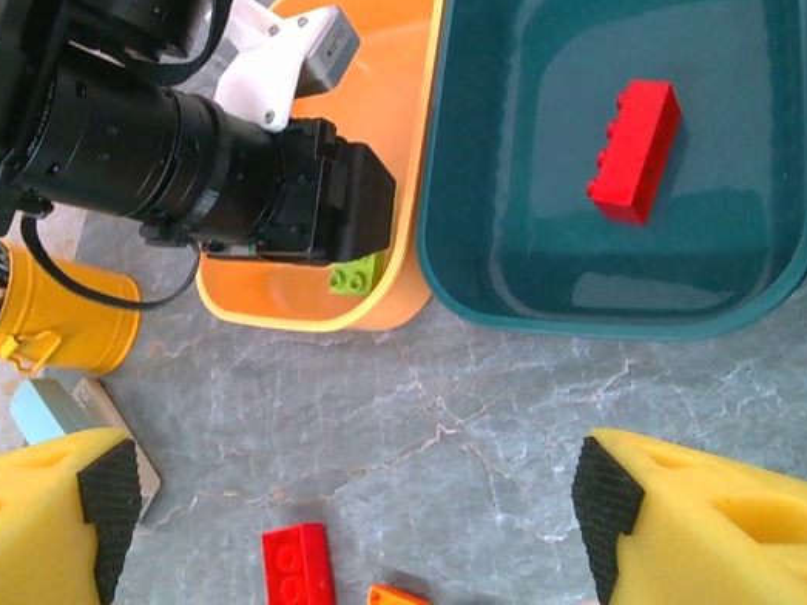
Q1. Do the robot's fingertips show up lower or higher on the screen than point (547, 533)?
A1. The robot's fingertips are higher in the camera image.

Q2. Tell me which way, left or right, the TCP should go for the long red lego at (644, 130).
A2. Right, no doubt.

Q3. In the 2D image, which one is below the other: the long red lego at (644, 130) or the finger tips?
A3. The finger tips appear below the long red lego at (644, 130) in the 2D image.

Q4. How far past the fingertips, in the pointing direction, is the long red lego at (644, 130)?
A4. Approximately 8.1 in.

